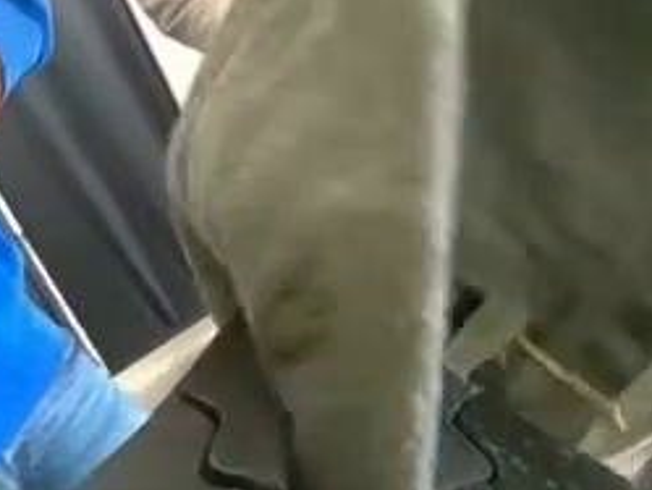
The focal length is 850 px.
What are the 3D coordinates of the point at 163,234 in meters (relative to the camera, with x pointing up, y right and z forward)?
(0.031, -0.478, 2.451)

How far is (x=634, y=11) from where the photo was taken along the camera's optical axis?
0.149 meters

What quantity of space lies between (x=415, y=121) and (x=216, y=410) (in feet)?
0.113

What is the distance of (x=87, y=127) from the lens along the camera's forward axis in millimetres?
2217

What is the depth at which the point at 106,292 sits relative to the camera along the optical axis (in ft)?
7.884

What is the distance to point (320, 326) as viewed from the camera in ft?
0.267

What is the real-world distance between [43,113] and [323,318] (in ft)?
7.264

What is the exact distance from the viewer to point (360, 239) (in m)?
0.083

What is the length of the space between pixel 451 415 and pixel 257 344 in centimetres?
2.1

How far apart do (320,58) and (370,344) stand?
3.2cm

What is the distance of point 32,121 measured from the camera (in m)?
2.127

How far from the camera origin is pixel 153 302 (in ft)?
8.188

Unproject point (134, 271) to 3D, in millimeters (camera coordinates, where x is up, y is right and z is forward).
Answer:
(-75, -558, 2431)

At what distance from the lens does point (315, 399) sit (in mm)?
78

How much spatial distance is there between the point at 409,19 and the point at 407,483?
4.7cm

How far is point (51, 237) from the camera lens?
225.9cm

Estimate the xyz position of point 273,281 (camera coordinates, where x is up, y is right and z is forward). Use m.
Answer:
(-0.004, -0.005, 0.086)
